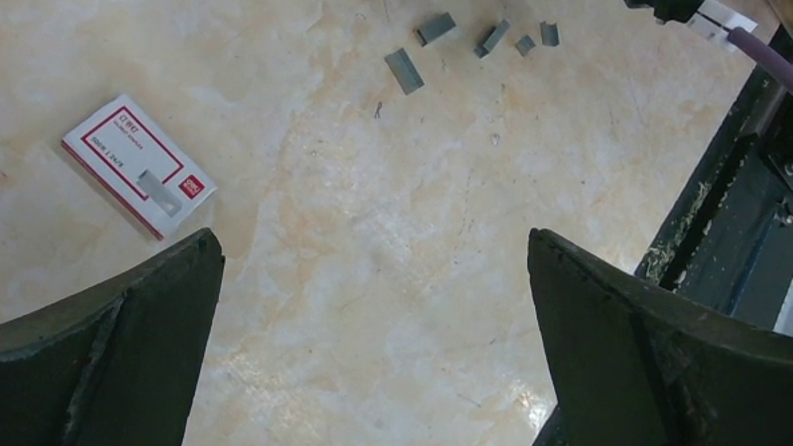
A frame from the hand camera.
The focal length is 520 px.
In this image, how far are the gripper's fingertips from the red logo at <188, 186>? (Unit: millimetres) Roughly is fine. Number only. 156
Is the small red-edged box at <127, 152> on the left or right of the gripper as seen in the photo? left
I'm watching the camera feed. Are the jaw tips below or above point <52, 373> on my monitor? above
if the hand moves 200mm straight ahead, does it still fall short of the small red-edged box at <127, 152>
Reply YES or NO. NO
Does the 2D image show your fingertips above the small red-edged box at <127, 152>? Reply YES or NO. NO
